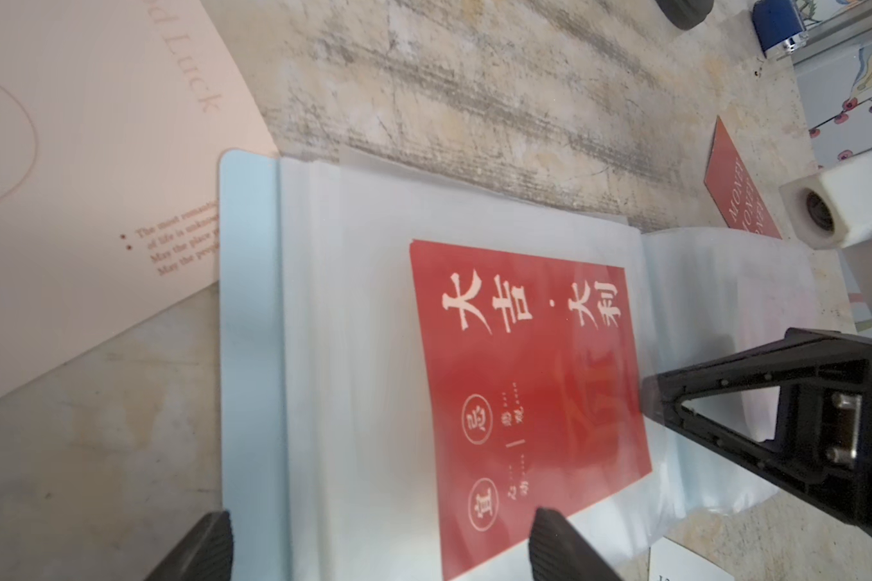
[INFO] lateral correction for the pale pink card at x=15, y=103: Left.
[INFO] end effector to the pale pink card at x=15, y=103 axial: 2 inches.
